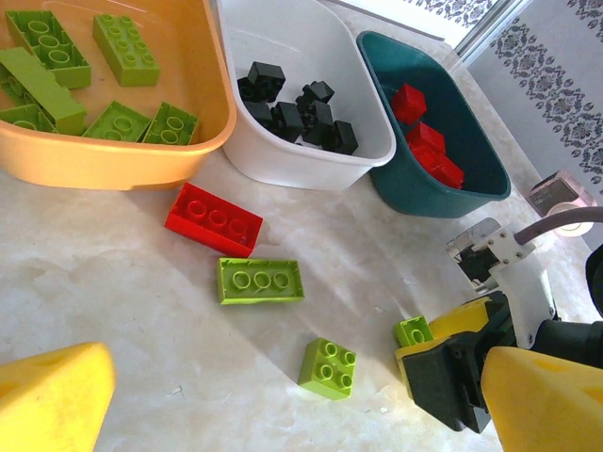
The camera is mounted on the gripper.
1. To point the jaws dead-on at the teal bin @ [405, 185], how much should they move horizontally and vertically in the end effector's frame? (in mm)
right by 107 millimetres, down by 52 millimetres
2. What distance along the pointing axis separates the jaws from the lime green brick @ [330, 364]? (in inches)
4.6 inches
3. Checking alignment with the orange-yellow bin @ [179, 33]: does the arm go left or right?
left
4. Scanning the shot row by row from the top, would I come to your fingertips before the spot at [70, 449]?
yes
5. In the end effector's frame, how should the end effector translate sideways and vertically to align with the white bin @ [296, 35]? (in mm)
left by 3 millimetres, up by 87 millimetres
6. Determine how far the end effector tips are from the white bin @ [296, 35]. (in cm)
44.4 centimetres
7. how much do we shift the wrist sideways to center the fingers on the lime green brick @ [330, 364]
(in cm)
right by 2.2 centimetres
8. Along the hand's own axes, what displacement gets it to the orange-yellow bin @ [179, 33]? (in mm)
left by 117 millimetres, up by 86 millimetres, forward by 338 millimetres
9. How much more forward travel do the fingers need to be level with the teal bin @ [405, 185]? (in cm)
28.2 centimetres
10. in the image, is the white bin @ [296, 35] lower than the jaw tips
no
